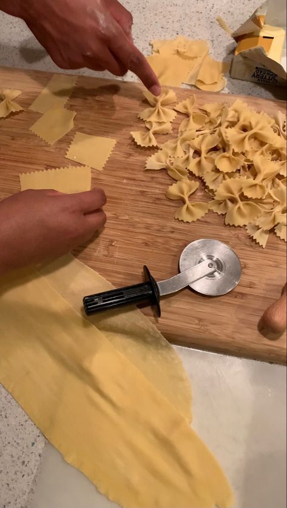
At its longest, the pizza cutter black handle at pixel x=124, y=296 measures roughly 3.9 inches.
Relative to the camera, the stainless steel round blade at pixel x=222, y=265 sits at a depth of 28.8 inches.
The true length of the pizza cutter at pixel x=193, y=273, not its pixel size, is 8.5 inches.
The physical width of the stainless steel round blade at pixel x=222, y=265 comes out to 3.3 inches.
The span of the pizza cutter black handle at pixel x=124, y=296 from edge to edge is 0.9 inches.
